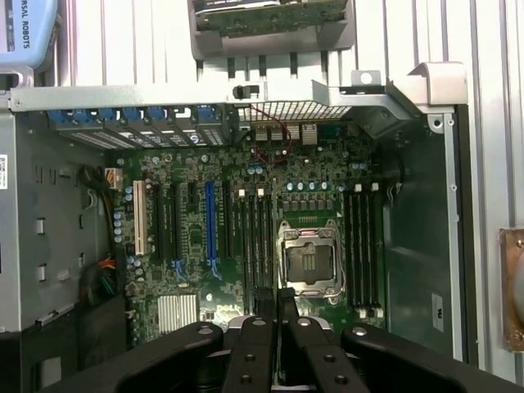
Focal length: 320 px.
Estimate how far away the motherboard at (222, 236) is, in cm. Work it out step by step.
Real size ~ 31.9 cm
Edges: (117, 244), (381, 224)
Apparent size = sqrt((381 - 117)**2 + (244 - 224)**2) = 265 px
Depth = focal length * real size / apparent size = 320 * 31.9 / 265 = 38.5 cm
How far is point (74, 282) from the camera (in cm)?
31.0
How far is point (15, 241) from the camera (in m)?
0.238
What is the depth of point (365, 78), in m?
0.258
